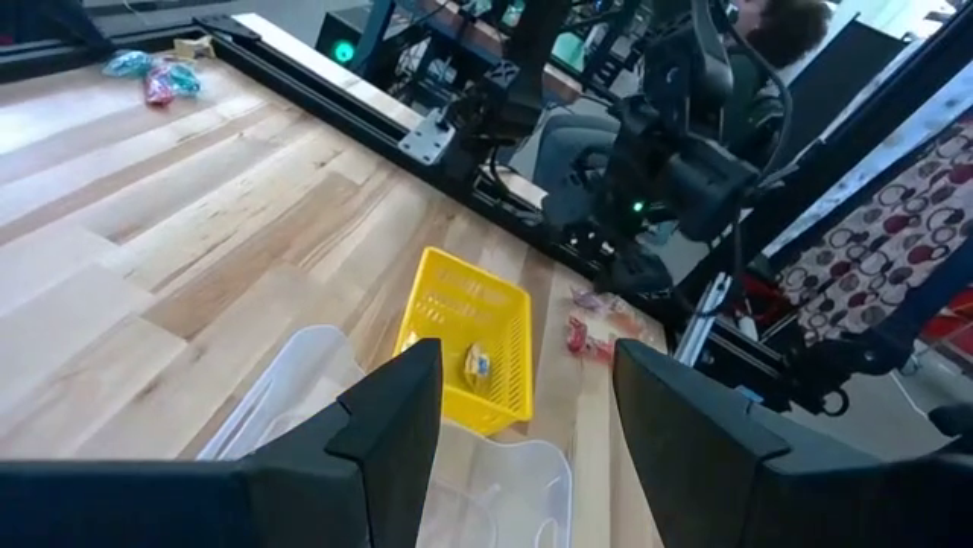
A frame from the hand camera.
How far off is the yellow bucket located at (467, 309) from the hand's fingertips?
roughly 37.5 centimeters
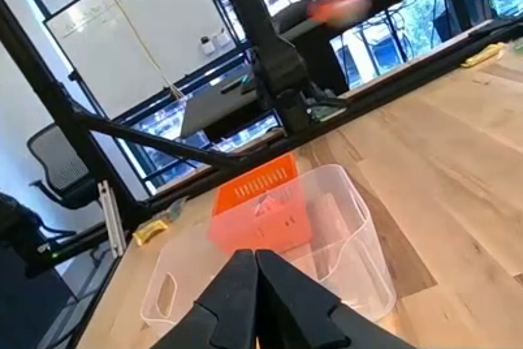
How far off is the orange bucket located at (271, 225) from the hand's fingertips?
roughly 33.5 centimeters
